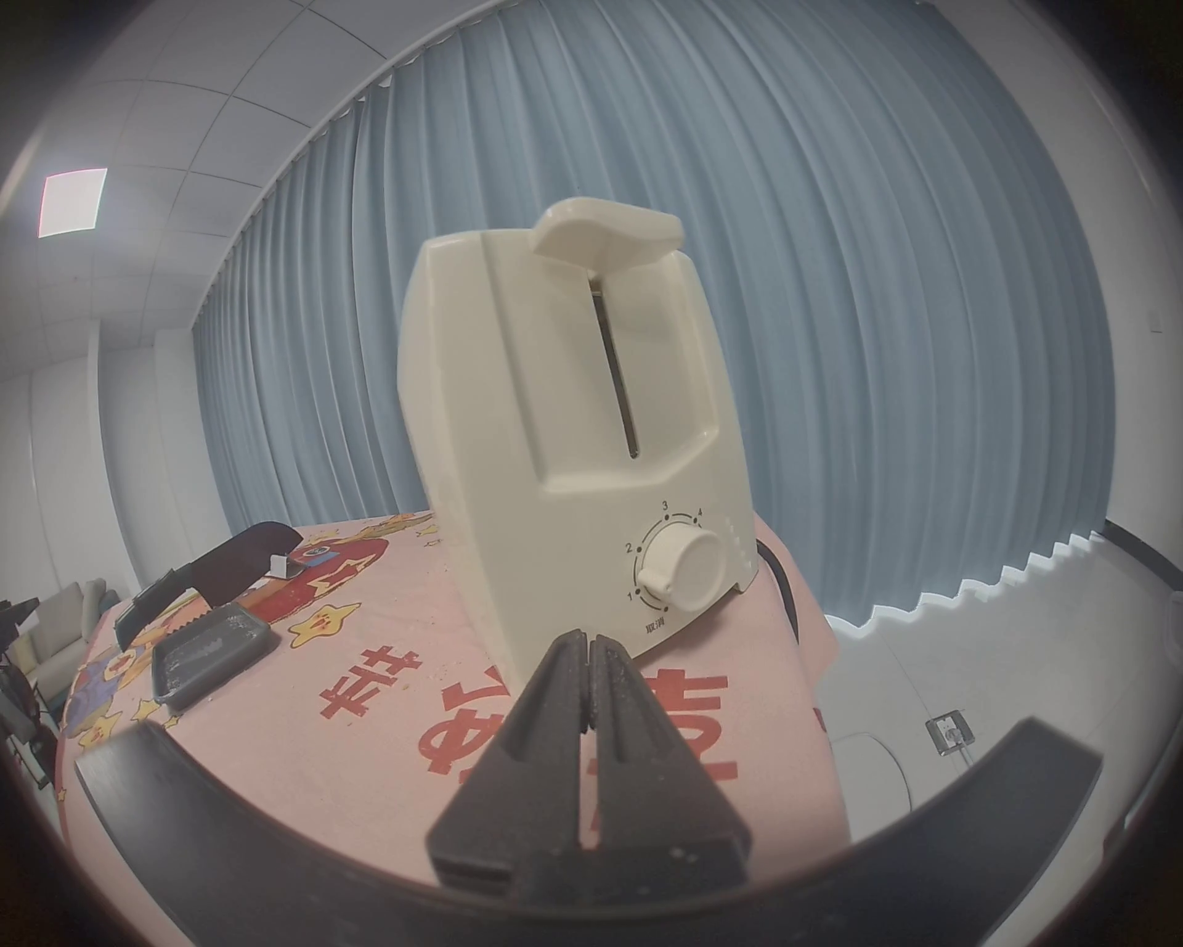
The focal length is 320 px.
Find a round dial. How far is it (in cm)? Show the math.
Position in the image: (684, 563)
Edges: (670, 605), (696, 526)
Size in the image = sqrt((696 - 670)^2 + (605 - 526)^2) = 83 px
True size: about 2.6 cm
Distance = focal length * true size / size in the image = 320 * 2.6 / 83 = 10.0 cm
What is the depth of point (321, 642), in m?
0.154
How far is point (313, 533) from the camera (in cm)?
52.6
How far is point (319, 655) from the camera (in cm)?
14.1
